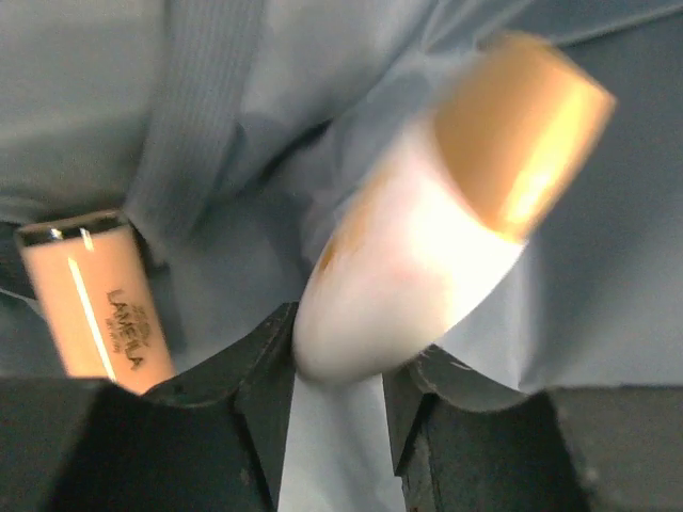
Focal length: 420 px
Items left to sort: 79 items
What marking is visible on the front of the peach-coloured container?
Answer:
Dark printed lettering
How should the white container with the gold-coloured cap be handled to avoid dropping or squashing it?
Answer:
Grip its body firmly but gently
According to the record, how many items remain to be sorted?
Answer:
There are 79 items left to sort.
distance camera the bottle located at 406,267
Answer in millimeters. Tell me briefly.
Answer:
Close to 80 millimeters.
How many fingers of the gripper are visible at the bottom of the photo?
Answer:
Two fingers
